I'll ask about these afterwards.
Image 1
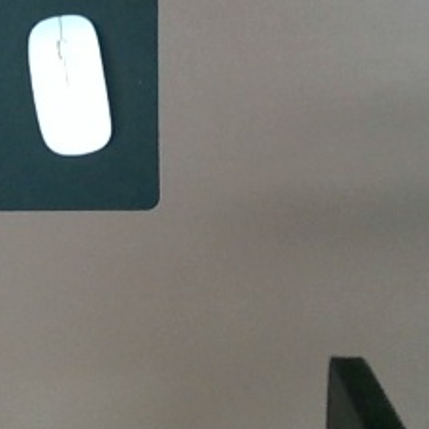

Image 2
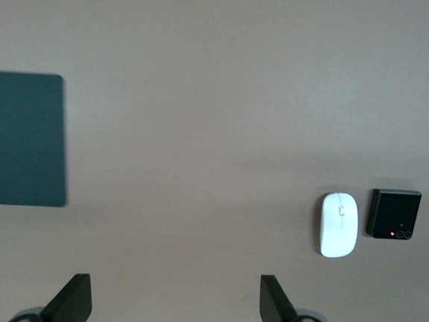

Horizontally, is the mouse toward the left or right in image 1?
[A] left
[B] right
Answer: A
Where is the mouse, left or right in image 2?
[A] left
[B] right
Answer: B
